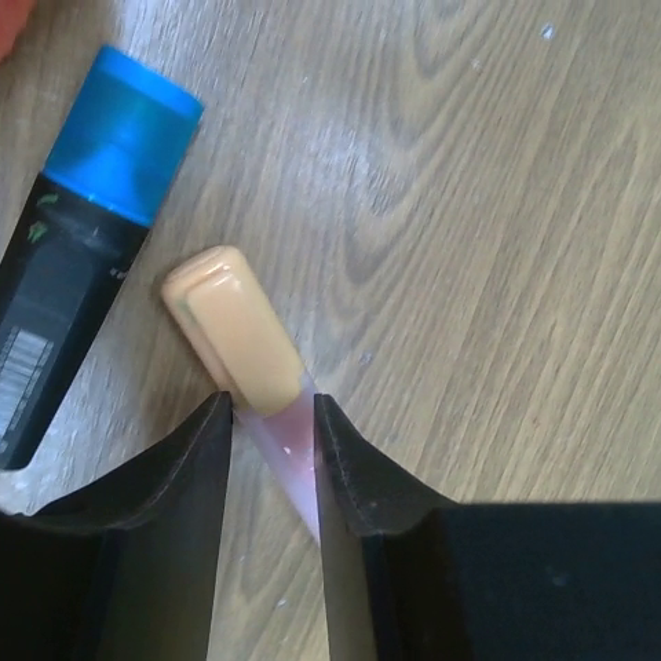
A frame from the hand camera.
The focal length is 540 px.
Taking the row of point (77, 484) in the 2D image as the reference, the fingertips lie above it.
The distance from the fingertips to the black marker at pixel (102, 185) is 2.8 in.
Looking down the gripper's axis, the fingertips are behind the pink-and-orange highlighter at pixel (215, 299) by 0.6 in.
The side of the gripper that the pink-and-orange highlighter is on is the left.
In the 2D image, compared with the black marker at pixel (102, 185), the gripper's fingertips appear lower.
